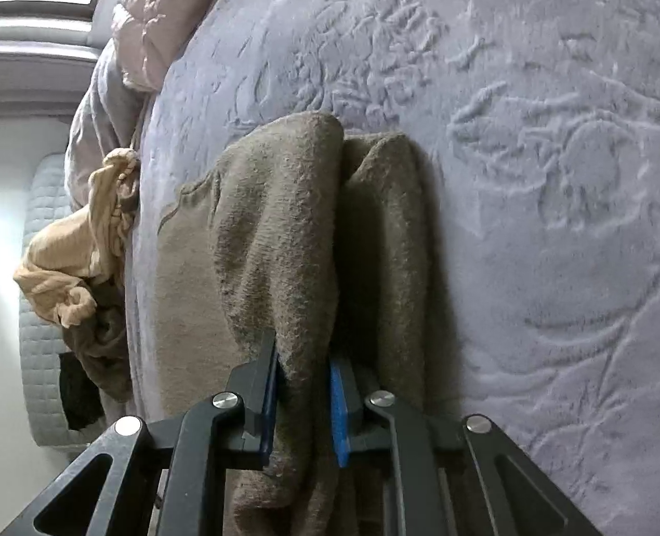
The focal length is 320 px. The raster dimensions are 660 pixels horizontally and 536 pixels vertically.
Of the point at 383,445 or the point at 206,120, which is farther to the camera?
the point at 206,120

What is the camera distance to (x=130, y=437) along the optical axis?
0.06 m

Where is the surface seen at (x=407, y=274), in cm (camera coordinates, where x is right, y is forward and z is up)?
(2.4, 9.8, -0.2)

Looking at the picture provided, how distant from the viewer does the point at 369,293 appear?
10.8cm

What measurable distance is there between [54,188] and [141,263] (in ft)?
4.38

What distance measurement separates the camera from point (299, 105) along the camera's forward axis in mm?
156

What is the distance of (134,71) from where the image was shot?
500 millimetres

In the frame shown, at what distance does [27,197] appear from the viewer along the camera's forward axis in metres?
1.08

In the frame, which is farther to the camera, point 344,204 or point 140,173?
point 140,173

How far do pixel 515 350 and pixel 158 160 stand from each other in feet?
1.54

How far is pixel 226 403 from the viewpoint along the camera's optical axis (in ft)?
0.25

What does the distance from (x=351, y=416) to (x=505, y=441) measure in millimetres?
41

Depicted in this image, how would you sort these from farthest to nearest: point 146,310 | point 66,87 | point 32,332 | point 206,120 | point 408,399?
point 66,87 > point 32,332 > point 146,310 > point 206,120 > point 408,399

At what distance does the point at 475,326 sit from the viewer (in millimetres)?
89

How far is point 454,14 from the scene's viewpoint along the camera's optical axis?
0.262 ft

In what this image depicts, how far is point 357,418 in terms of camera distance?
0.246ft

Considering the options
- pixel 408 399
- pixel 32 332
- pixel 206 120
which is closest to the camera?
pixel 408 399

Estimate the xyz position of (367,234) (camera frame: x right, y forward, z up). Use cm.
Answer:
(1.3, 10.7, 1.1)

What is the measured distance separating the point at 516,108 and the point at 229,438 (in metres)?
0.12

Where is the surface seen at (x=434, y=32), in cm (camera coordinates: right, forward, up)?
(4.1, 8.9, 8.5)

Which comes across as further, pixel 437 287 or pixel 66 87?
pixel 66 87

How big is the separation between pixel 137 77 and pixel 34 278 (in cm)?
61.4

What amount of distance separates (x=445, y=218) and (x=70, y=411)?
4.998 ft
